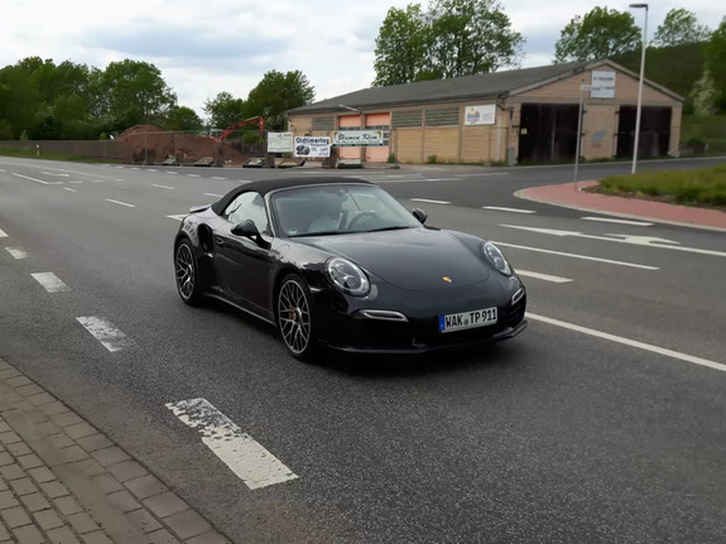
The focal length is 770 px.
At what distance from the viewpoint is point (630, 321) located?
694 centimetres

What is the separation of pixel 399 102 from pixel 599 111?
1344 centimetres

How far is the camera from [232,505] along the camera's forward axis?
3.53 metres

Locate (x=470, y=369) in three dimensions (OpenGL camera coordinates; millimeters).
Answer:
(770, -698, -5509)

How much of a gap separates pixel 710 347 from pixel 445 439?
2.90m

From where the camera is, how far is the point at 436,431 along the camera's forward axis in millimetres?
4368

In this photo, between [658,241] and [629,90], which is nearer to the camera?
[658,241]

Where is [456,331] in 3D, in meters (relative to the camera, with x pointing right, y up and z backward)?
(0.65, -0.41, -5.30)

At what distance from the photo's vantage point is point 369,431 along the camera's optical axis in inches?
173

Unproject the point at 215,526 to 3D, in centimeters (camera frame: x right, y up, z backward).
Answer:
(-64, -110, -332)

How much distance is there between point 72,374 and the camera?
5555mm

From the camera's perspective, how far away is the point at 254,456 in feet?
13.4

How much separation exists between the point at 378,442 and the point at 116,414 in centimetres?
166

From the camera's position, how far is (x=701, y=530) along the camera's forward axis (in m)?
3.20

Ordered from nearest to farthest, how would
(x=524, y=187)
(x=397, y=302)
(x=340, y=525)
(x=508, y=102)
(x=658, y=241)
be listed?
(x=340, y=525), (x=397, y=302), (x=658, y=241), (x=524, y=187), (x=508, y=102)

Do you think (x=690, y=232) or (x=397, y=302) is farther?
(x=690, y=232)

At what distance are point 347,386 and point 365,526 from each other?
195 cm

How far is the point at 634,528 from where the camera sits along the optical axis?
10.6ft

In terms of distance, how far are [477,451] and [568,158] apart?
48024 millimetres

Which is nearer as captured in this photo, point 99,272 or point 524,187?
point 99,272

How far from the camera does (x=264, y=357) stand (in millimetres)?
5906

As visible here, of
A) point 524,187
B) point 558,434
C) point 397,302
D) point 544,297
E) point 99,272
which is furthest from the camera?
point 524,187

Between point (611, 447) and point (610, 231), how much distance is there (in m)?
11.0
